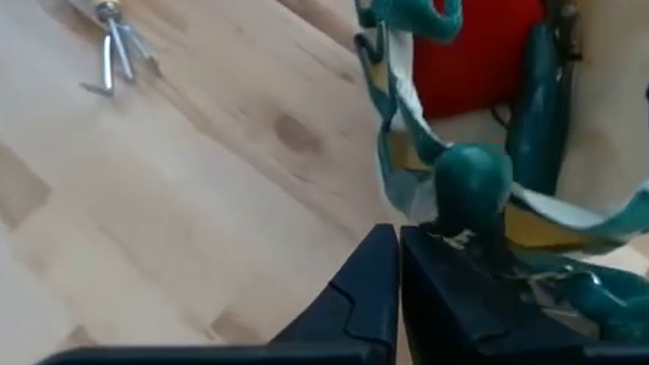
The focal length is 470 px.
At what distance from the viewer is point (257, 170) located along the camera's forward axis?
0.928 feet

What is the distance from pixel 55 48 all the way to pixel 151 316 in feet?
0.632

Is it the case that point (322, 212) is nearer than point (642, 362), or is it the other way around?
point (642, 362)

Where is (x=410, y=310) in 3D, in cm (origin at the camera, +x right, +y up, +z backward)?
(1.7, -2.4, -9.0)

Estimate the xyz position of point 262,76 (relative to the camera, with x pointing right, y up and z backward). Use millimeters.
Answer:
(-39, 68, -301)

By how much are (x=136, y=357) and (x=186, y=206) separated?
0.253 metres

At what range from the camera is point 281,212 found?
273 mm

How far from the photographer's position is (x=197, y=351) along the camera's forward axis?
37 mm

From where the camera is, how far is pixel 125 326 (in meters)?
0.265

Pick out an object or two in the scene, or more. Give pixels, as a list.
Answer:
- red cone (468, 0)

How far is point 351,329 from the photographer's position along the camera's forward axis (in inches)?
2.43

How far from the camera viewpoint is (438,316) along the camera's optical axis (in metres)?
0.073

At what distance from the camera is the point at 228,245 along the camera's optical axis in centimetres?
27.1

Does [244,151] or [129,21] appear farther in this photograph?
[129,21]

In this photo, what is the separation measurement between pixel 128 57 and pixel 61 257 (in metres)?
0.131

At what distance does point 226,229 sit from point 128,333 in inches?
2.94

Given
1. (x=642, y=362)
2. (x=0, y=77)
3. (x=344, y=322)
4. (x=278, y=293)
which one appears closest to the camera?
(x=642, y=362)

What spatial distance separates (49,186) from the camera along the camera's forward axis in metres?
0.294
